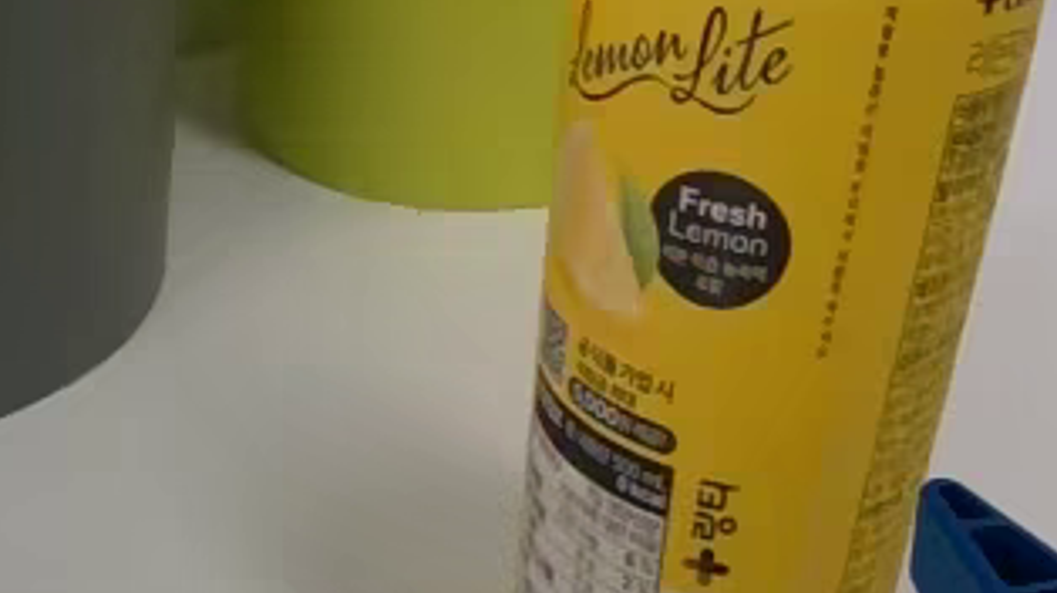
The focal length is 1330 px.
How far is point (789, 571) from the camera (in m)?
0.192
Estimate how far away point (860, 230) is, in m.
0.167
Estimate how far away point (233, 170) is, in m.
0.443
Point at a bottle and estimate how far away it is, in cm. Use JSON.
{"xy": [799, 32], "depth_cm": 15.7}
